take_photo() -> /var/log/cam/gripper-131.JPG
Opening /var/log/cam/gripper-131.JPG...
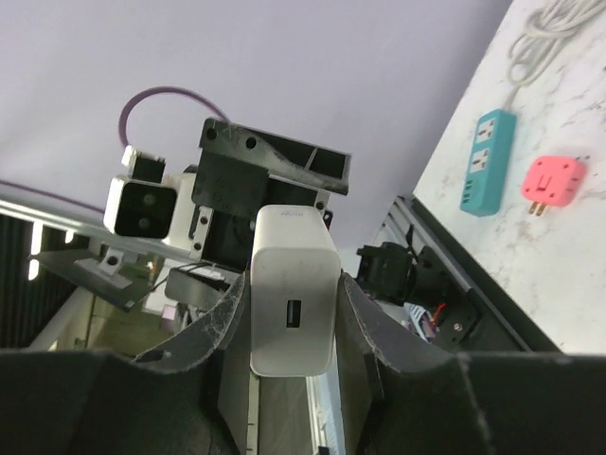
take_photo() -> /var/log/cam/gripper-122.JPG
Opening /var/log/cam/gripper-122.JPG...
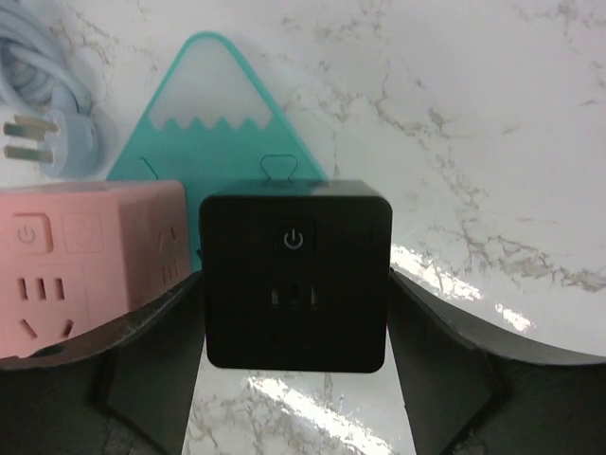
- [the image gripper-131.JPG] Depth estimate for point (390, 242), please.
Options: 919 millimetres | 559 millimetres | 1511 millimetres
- 559 millimetres
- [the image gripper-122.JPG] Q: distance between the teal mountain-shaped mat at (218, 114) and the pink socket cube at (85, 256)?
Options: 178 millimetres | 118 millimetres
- 118 millimetres
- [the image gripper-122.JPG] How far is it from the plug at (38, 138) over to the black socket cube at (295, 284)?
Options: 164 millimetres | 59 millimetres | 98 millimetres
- 164 millimetres
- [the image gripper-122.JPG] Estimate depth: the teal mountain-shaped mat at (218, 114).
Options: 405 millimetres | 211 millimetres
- 211 millimetres
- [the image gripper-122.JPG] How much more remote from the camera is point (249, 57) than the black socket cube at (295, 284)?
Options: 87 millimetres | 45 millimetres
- 87 millimetres
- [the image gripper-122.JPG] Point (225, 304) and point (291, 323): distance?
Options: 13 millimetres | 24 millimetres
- 24 millimetres
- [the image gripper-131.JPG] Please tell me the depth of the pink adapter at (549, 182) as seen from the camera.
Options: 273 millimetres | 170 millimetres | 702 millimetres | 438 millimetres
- 438 millimetres
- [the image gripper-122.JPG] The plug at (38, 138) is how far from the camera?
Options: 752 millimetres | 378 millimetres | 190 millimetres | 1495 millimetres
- 190 millimetres
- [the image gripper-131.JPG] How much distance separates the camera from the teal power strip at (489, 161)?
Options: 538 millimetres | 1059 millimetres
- 538 millimetres
